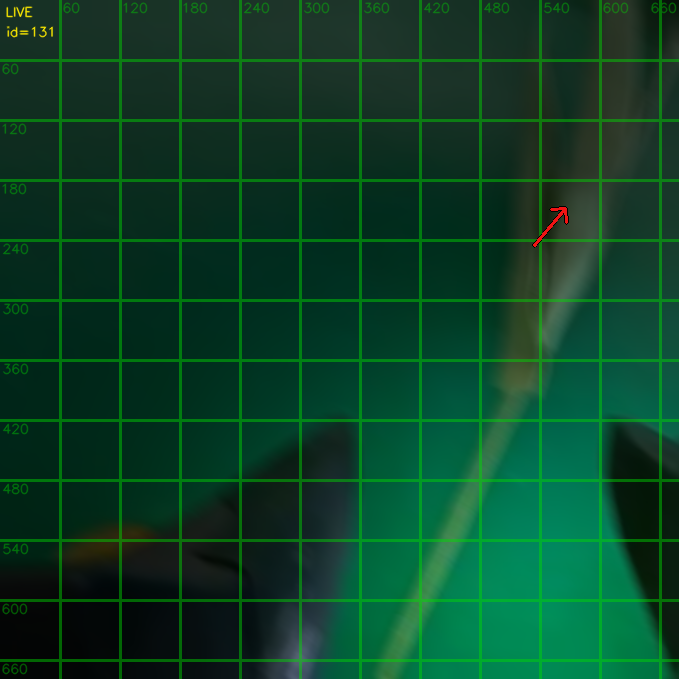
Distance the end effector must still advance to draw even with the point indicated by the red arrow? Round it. Approx. 9 cm
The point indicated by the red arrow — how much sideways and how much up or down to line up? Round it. Right: 3 cm / up: 3 cm
